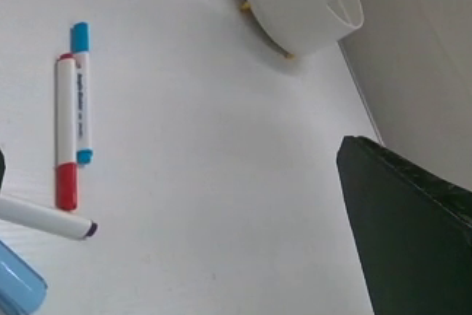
Q1. How far does the TCP still need to travel forward to reach the level of the blue highlighter located at 9,282 (cm)?
A1. 2.9 cm

Q2. The blue highlighter located at 9,282 sits on which side of the fingers, left or right?
A2. left

